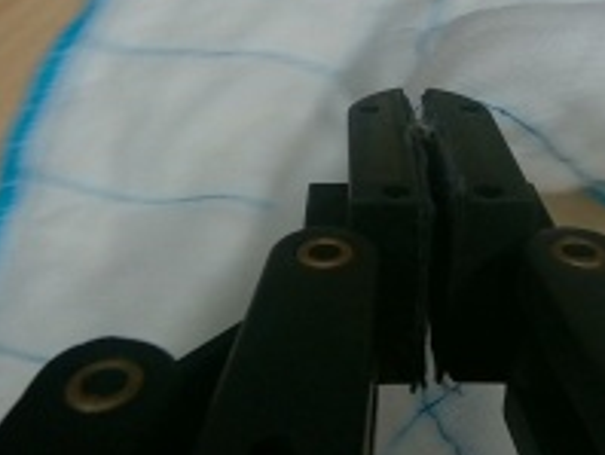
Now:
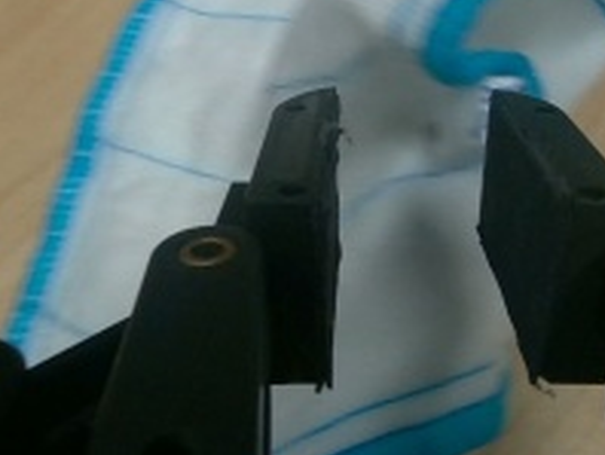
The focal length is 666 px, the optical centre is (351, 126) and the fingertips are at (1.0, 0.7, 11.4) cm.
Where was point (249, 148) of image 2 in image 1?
[166, 172]
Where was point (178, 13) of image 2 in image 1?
[96, 50]
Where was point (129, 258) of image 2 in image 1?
[54, 279]
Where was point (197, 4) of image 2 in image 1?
[113, 42]
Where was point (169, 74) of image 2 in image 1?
[89, 107]
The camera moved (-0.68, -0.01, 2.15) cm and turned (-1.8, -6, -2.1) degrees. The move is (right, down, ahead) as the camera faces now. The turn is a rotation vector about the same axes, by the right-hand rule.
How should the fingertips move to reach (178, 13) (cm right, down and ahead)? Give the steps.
Same point in image 1: (96, 50)
Lens distortion: small, but the parallax is too slight for a reliable depth
Depth by eye ≈ 19.5 cm
Right of the camera = (x - centre x) · depth / focal length = (178 - 351) · 19.5 / 666 = -5.1 cm
Down from the camera = (y - centre y) · depth / focal length = (13 - 126) · 19.5 / 666 = -3.3 cm
Offset = (right, down, depth) - fingertips = (-5.1, -3.3, 19.5) - (1.0, 0.7, 11.4) = (-6.1, -4.0, 8.1) cm
Between the fingers? no
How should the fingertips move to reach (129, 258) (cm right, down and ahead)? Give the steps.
Same point in image 1: (54, 279)
Lens distortion: small, but the parallax is too slight for a reliable depth
Depth by eye ≈ 16.4 cm
Right of the camera = (x - centre x) · depth / focal length = (129 - 351) · 16.4 / 666 = -5.5 cm
Down from the camera = (y - centre y) · depth / focal length = (258 - 126) · 16.4 / 666 = 3.3 cm
Offset = (right, down, depth) - fingertips = (-5.5, 3.3, 16.4) - (1.0, 0.7, 11.4) = (-6.5, 2.6, 5.0) cm
Between the fingers? no
